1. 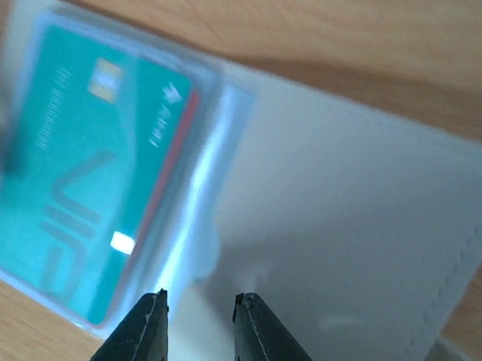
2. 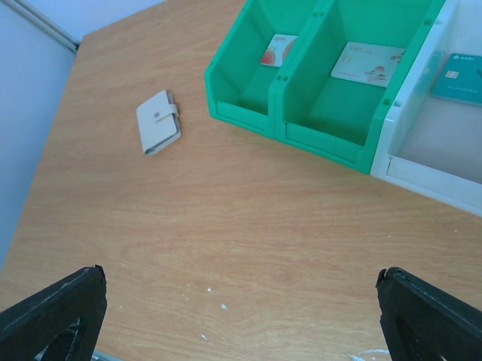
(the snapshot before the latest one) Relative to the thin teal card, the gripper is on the right.
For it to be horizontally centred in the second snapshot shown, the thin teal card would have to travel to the left.
